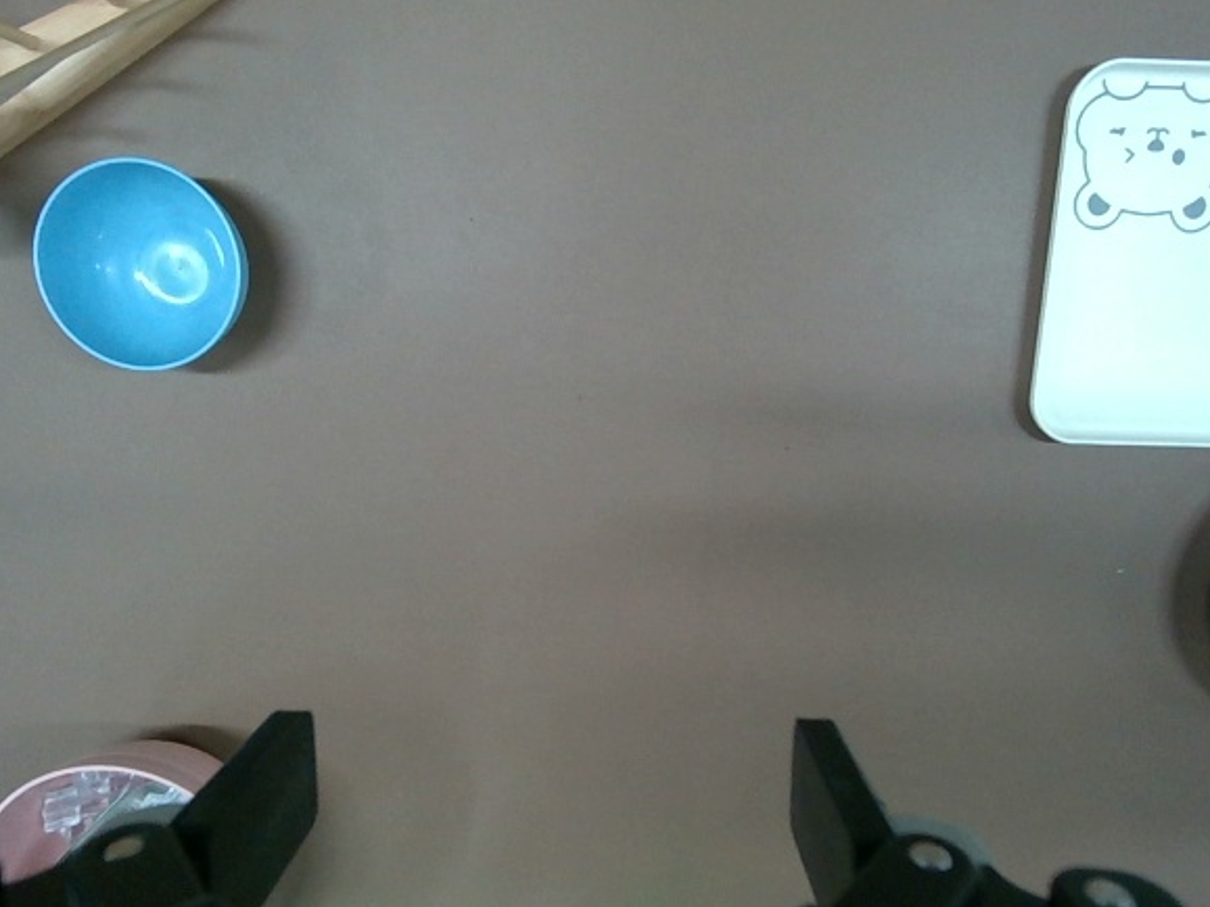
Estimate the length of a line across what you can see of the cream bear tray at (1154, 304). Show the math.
Physical size ≈ 26.9 cm
Edges: (1148, 444), (1157, 62)
Apparent size = √((1157 - 1148)² + (444 - 62)²) = 382 px
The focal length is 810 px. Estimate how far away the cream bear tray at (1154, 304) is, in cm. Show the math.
Depth = focal length · physical size / apparent size = 810 · 26.9 / 382 = 57.0 cm
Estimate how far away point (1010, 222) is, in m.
0.576
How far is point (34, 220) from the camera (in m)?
0.567
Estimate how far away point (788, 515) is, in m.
0.612
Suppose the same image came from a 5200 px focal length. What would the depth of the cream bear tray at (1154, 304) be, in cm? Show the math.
Depth = focal length · physical size / apparent size = 5200 · 26.9 / 382 = 366.2 cm
